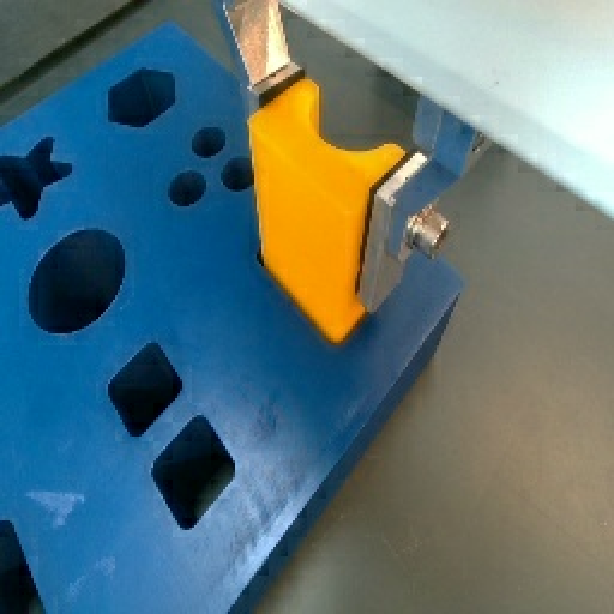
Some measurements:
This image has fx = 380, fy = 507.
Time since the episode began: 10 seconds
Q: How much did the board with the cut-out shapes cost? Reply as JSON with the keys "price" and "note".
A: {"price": null, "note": "The photo can't show what the board cost."}
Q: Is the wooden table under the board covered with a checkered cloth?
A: No, there's no checkered cloth; the surface is plain grey.
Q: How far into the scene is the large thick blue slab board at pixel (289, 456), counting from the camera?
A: The depth is 13.2 centimetres.
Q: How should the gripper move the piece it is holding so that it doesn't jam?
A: Keep it upright and in line with its opening, and move it slowly without twisting.
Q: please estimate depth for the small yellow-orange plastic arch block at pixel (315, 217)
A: It's roughly 11.7 centimetres from the lens.
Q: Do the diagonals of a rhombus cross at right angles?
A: Yes, the diagonals of a rhombus always meet at right angles.
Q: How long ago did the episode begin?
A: 10 seconds ago
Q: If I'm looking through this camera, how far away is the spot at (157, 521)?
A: About 12.5 centimetres from the camera.
